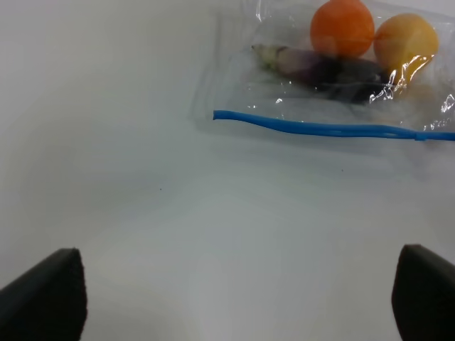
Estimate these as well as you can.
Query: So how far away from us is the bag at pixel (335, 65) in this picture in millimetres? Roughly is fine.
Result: 503 millimetres
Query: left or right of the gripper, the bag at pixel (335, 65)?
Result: right
